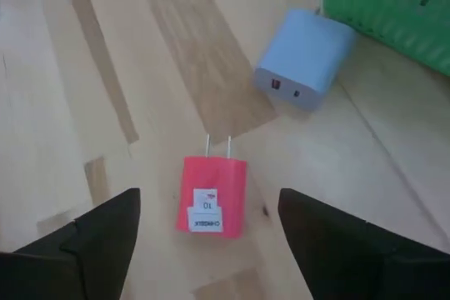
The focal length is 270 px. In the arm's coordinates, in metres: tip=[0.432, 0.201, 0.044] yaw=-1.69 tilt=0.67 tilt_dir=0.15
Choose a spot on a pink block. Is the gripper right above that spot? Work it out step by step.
Pink block: pixel (215, 197)
Where the gripper would land: (217, 203)
Offset right in the image ~ -0.001 m
Offset up in the image ~ 0.002 m
Image right, in the arm's axes = (cos(yaw), sin(yaw)) = (cos(-1.69), sin(-1.69)) = (-0.119, -0.993)
Image up, in the arm's axes = (-sin(yaw), cos(yaw)) = (0.993, -0.119)
Move = offset right * image right + offset up * image up = -0.001 * (-0.119, -0.993) + 0.002 * (0.993, -0.119) = (0.002, 0.001) m
New position = tip + move = (0.432, 0.201) + (0.002, 0.001) = (0.434, 0.202) m
Length of the move = sqrt(0.002**2 + 0.001**2) = 0.002 m
Lined up (within 0.02 m)? 0.002 < 0.02, so yes
